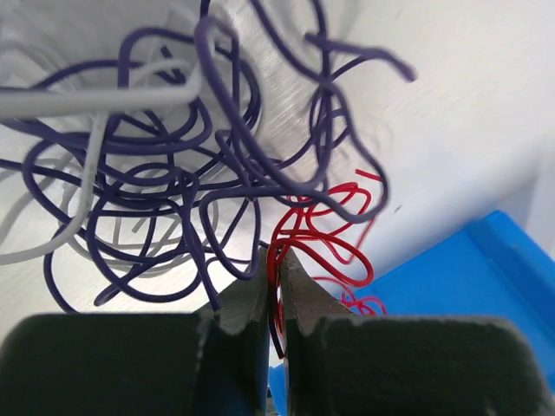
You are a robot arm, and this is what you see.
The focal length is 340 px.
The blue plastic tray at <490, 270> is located 17.2 centimeters from the end effector's fingertips.
